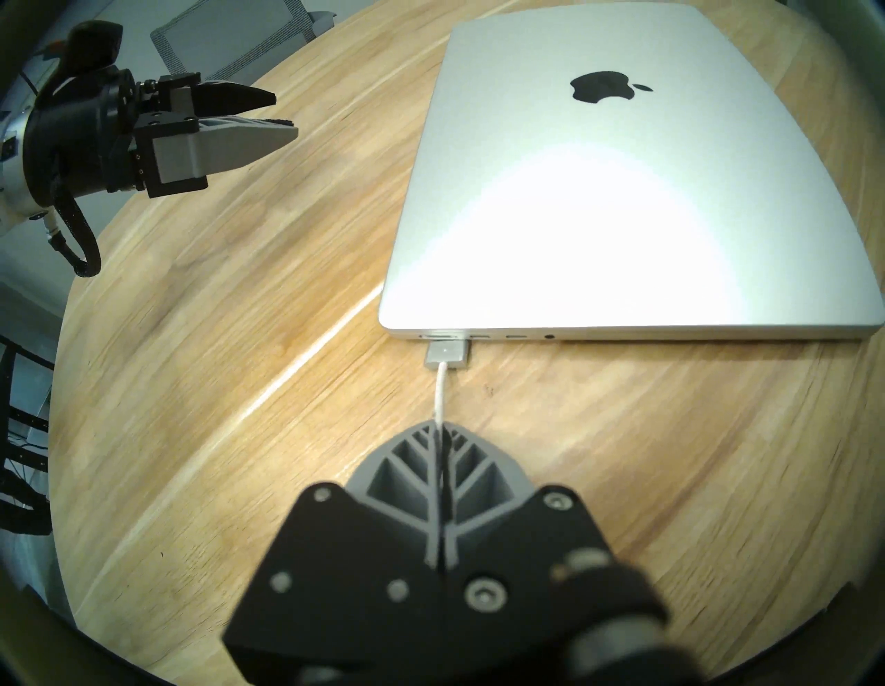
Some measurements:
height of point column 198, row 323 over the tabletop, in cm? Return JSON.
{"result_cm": 0.0}
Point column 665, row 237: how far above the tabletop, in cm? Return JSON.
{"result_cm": 1.7}
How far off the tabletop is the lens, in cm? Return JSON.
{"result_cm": 13.4}
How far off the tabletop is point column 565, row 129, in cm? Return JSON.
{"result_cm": 1.7}
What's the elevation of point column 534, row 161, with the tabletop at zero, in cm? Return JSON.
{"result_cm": 1.7}
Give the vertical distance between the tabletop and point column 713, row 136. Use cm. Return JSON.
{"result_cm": 1.7}
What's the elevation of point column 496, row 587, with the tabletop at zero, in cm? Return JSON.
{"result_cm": 6.9}
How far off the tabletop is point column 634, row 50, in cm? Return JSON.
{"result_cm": 1.8}
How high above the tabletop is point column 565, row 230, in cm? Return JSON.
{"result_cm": 1.7}
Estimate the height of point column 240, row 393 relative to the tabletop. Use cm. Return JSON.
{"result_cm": 0.0}
